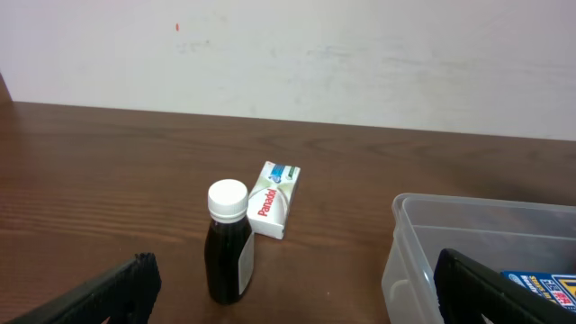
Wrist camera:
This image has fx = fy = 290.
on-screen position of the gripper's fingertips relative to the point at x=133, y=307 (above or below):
above
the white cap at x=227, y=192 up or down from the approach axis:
down
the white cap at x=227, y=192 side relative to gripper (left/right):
left
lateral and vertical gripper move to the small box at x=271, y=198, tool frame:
left: 2.2 cm / down: 11.8 cm
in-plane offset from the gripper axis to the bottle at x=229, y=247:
left: 4.6 cm / down: 8.4 cm
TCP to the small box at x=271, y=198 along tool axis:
22.1 cm
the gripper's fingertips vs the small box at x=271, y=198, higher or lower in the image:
lower
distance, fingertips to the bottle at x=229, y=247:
13.9 cm
